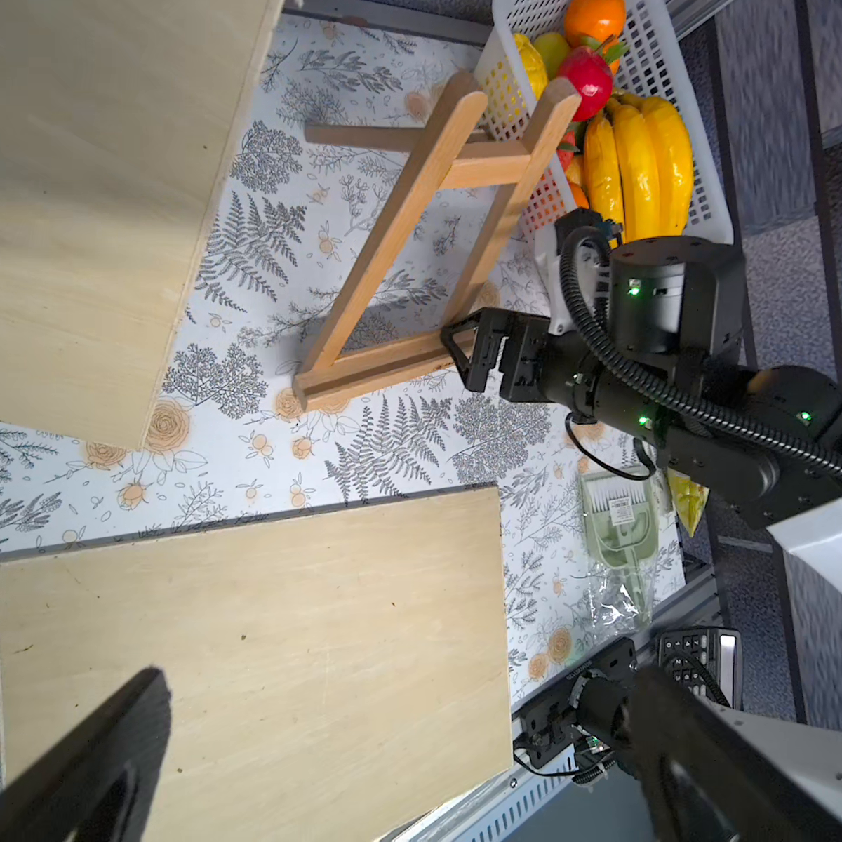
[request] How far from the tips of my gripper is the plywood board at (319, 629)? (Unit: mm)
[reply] 369
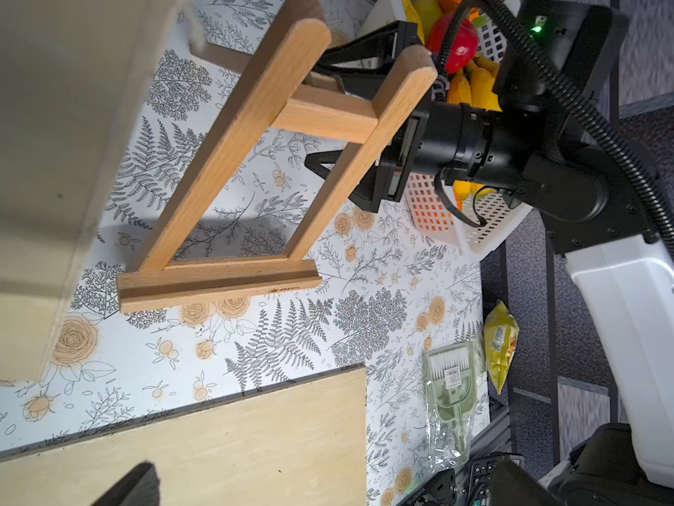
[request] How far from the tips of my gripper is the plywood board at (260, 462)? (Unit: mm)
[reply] 346
